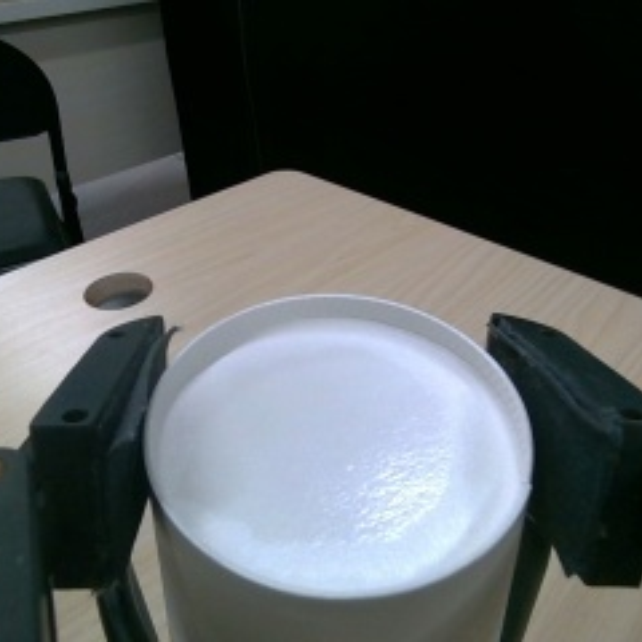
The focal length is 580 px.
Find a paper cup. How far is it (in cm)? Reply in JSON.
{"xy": [338, 458], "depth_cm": 8.0}
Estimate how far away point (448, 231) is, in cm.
48.5
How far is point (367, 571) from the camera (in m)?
0.069
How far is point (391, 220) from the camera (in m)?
0.502
